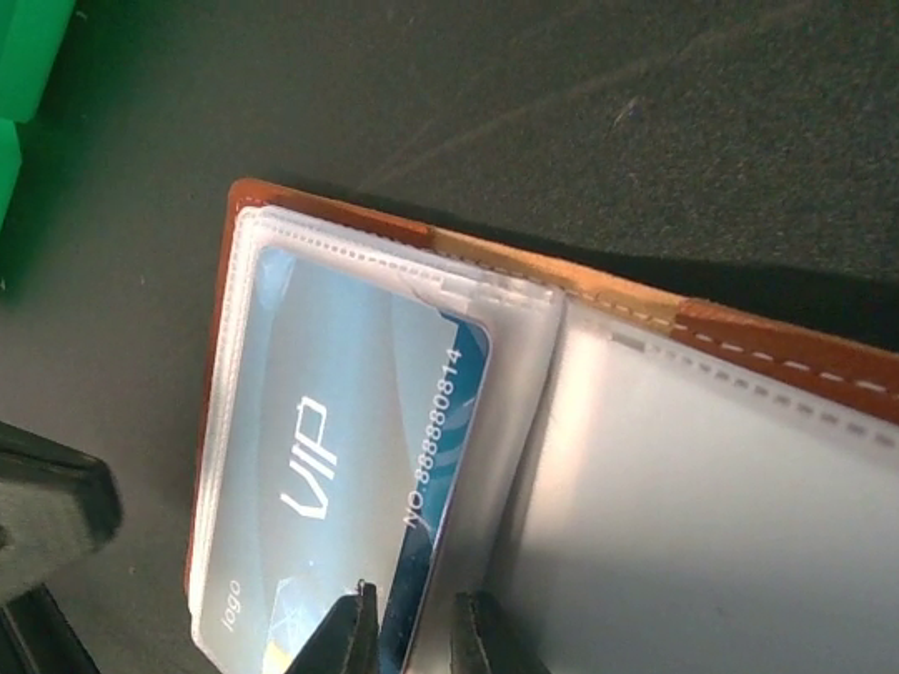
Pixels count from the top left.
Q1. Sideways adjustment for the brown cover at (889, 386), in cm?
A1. 4.2 right

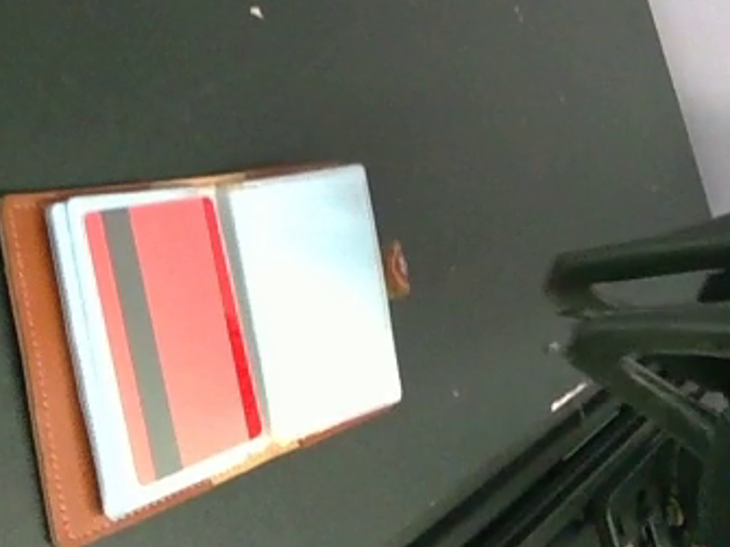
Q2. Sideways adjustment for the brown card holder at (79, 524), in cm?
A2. 6.8 left

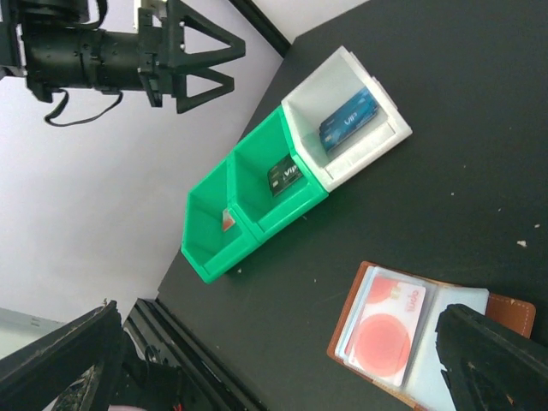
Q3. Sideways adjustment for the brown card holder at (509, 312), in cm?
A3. 16.8 right

